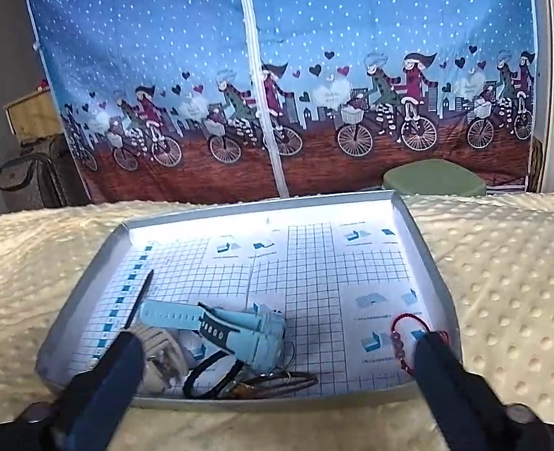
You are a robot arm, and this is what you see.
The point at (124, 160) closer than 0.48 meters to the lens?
no

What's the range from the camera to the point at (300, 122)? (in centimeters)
~93.3 centimeters

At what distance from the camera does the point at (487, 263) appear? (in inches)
~12.3 inches

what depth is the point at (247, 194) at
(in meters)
~1.109 meters

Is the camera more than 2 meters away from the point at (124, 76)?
no

